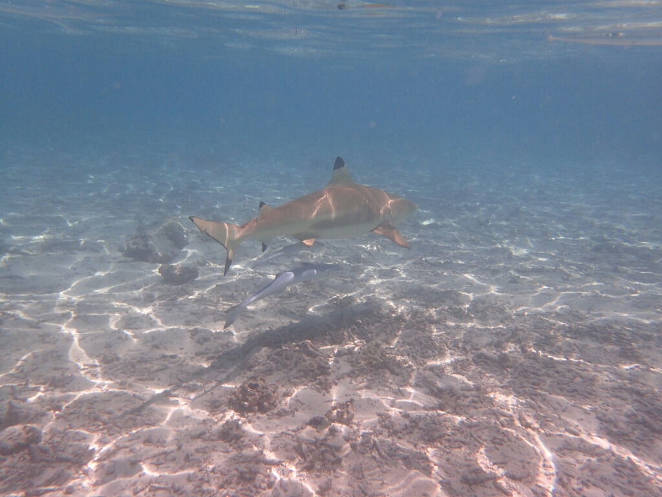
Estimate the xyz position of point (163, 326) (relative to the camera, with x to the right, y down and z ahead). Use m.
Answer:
(-3.22, 1.49, 6.42)

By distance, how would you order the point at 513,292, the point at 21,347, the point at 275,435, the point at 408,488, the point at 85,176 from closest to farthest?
the point at 408,488, the point at 275,435, the point at 21,347, the point at 513,292, the point at 85,176

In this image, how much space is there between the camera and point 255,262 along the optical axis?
9859 mm

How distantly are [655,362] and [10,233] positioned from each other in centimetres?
1716

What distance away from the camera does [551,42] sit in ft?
97.7

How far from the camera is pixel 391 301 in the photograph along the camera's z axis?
24.1ft

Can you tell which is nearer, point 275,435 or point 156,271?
point 275,435

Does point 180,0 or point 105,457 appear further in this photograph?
point 180,0

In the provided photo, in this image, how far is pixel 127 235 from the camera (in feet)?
39.4

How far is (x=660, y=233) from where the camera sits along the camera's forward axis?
543 inches

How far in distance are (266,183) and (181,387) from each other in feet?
58.8

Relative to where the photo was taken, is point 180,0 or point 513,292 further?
point 180,0

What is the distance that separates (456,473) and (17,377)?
5911 mm

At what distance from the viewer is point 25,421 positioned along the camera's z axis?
3.88 m

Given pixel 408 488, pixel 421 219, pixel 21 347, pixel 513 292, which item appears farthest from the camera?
pixel 421 219

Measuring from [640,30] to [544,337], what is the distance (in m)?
30.7

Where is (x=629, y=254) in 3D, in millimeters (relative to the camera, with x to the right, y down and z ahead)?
(10411, 191, 11648)

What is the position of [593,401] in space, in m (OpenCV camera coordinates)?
(3.22, 1.87, 4.10)

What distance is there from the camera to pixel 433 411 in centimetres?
392

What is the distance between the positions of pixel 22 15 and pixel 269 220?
132ft

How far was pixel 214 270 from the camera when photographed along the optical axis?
9586 millimetres

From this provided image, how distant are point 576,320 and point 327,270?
510 cm

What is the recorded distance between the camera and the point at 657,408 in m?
3.91
